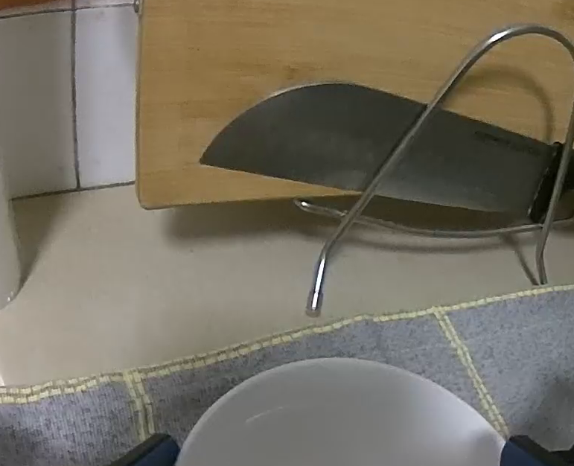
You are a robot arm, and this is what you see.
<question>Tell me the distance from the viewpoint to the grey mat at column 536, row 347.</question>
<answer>The depth of the grey mat at column 536, row 347 is 10.4 in.</answer>
